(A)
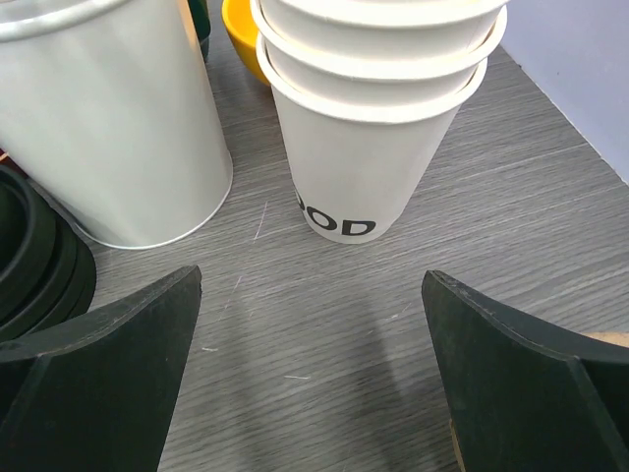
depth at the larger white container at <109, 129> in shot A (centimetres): 15.5
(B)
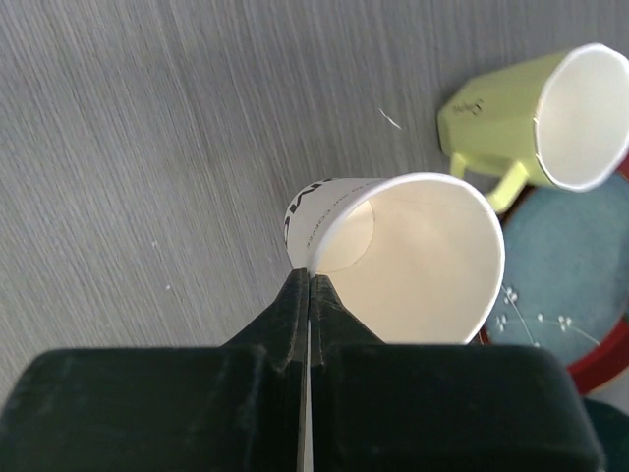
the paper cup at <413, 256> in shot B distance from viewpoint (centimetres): 20.2
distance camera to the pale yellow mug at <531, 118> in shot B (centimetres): 21.4
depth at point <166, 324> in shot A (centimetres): 11.8
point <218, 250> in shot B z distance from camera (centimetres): 28.8
